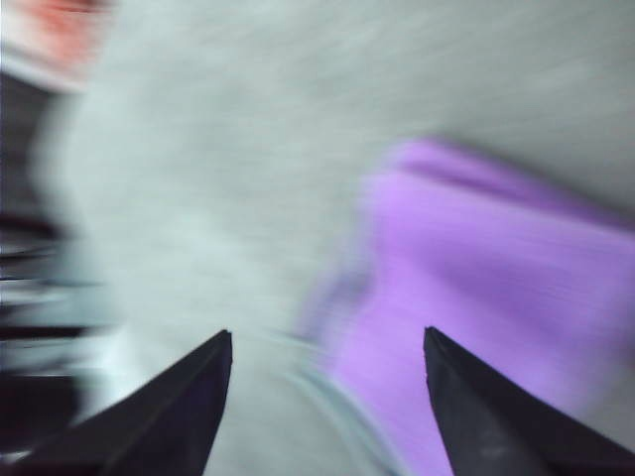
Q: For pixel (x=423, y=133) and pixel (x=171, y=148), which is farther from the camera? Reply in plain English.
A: I'd go with pixel (x=171, y=148).
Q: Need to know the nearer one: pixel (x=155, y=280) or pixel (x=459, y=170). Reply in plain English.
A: I'd say pixel (x=459, y=170).
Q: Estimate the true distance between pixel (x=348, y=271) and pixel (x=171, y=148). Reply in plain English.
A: That's roughly 0.219 metres.
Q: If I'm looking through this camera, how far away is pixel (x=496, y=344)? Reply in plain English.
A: 0.175 metres or so.
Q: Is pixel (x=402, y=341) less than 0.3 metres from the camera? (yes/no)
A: yes
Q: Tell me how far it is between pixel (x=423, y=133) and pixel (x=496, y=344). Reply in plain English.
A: Best guess: 0.107 metres.
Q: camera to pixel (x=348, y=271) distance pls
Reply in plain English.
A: Somewhere near 0.227 metres.
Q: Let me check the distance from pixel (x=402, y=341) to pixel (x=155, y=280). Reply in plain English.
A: Estimated: 0.221 metres.
